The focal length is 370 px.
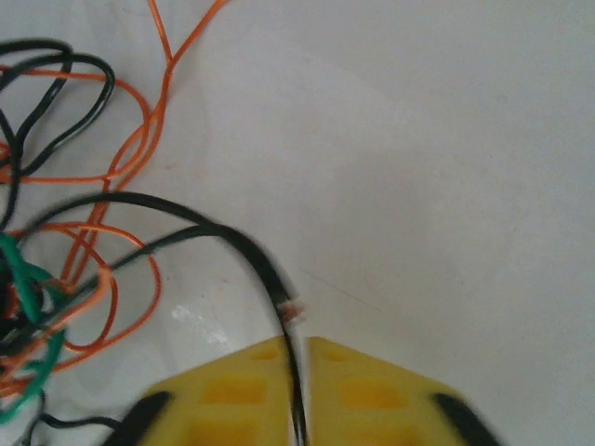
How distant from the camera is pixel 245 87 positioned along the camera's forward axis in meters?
0.112

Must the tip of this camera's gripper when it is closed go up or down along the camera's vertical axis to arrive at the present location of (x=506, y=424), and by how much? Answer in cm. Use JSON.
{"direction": "down", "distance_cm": 2.5}

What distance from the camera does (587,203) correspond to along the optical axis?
96 mm

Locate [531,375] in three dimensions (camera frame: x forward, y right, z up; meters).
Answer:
(0.103, 0.067, -0.044)

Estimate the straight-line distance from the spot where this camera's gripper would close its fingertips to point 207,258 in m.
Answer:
0.046

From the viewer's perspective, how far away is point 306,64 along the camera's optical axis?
0.107m

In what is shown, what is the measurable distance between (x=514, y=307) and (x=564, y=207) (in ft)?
0.099

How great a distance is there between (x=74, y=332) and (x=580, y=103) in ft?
0.580

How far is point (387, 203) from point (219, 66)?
0.067m

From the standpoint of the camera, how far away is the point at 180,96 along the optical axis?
11.7 cm

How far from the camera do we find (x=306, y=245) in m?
0.113

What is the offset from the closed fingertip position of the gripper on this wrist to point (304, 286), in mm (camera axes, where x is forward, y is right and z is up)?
(20, 1, 14)

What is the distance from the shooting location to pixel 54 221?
0.131 metres

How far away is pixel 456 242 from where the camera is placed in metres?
0.104

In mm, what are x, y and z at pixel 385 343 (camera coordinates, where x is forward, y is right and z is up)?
(111, 27, -37)

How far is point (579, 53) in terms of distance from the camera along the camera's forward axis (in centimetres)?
9.3

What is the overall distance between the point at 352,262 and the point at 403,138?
0.039 m

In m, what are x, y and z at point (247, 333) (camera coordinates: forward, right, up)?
(0.120, -0.016, -0.036)

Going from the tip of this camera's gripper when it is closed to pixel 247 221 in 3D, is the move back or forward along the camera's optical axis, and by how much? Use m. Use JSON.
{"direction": "forward", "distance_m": 0.022}

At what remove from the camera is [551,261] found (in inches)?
3.90

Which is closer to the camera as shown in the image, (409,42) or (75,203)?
(409,42)

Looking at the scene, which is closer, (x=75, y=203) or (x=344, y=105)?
(x=344, y=105)

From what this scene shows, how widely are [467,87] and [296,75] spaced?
0.158 ft

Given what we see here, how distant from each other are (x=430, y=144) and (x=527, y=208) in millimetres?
31

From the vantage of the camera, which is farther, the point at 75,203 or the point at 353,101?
the point at 75,203
